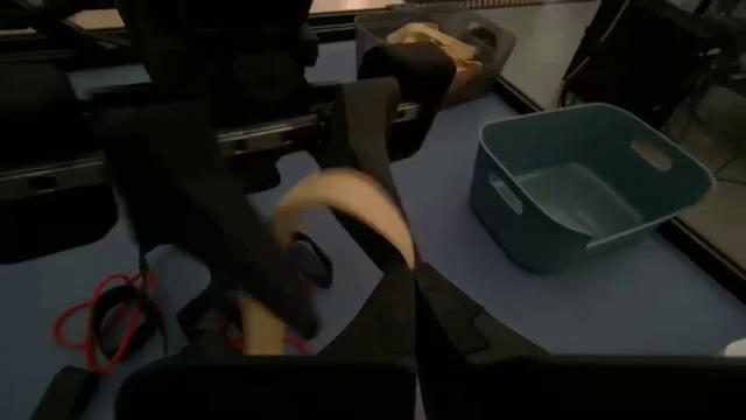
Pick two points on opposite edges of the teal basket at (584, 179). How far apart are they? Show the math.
True size ≈ 21.3 cm
Edges: (477, 215), (666, 138)
Apparent size = √((666 - 477)² + (215 - 138)²) = 204 px
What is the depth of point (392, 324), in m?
0.067
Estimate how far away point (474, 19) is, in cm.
59.5
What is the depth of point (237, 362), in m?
0.035
